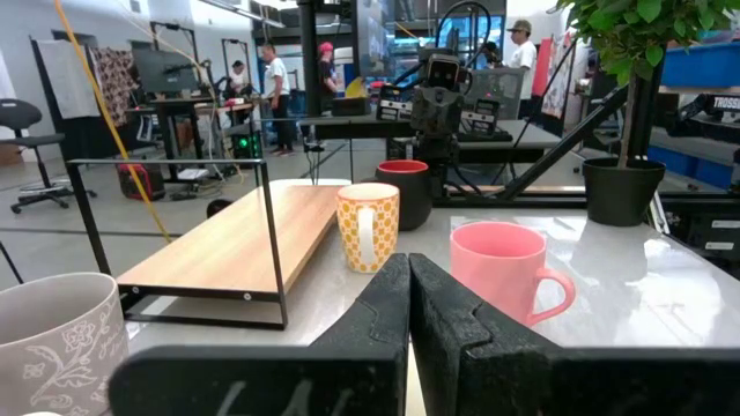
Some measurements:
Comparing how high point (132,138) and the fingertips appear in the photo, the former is higher.
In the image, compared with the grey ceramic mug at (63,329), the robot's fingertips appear higher.
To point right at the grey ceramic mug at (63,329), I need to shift 23.0 centimetres to the left and 11.3 centimetres down.
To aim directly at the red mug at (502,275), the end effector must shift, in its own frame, down.
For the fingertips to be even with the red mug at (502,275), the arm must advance 19.6 centimetres.
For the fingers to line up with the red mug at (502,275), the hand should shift 10.4 centimetres to the right.
